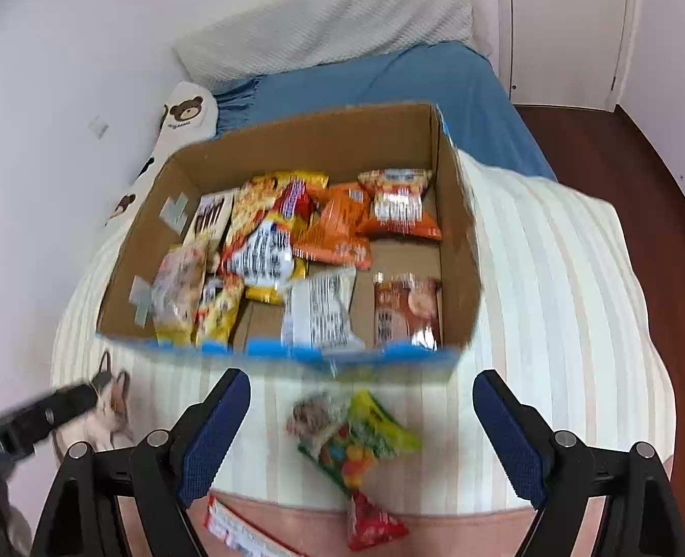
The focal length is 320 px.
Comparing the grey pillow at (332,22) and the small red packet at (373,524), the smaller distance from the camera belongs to the small red packet.
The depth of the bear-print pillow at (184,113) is 1148 millimetres.
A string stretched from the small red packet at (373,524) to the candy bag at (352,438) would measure 85 millimetres.
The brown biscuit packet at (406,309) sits 268 millimetres from the camera.
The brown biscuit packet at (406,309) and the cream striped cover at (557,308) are 150 millimetres apart.
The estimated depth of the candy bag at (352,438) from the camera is 238 millimetres.
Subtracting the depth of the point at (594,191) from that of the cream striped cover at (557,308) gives -832 millimetres.
